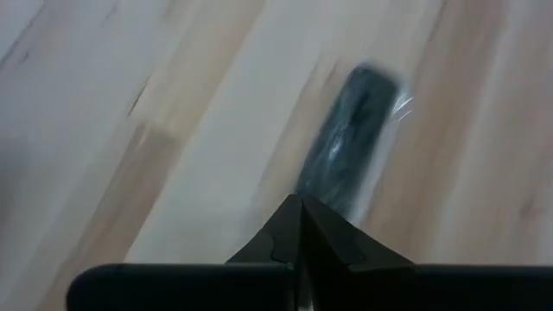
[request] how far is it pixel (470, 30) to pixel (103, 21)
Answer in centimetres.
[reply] I get 21.8 cm.
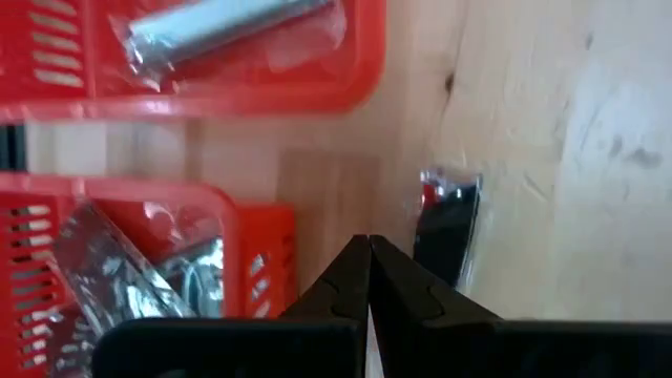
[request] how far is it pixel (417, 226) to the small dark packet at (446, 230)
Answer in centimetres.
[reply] I get 0.9 cm.
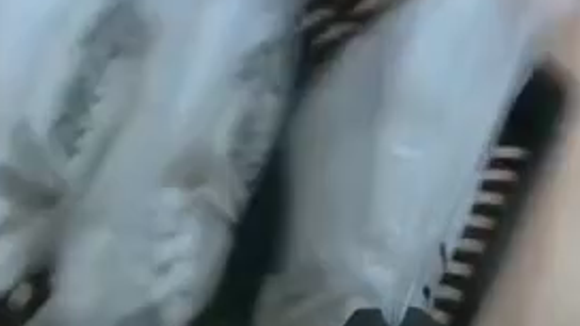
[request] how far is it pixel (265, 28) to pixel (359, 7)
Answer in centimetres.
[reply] I get 2.9 cm.
